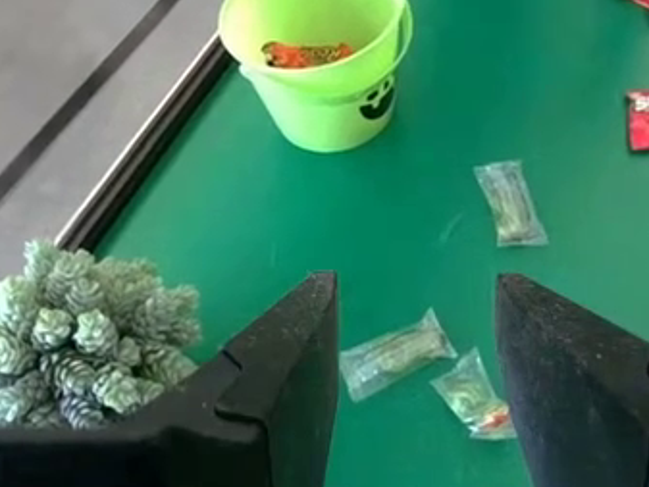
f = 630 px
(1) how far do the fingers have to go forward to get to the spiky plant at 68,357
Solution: 18.0 cm
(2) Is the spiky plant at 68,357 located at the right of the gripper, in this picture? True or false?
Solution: false
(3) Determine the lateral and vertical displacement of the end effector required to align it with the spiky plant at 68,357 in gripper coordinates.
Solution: left 16.5 cm, then down 13.8 cm
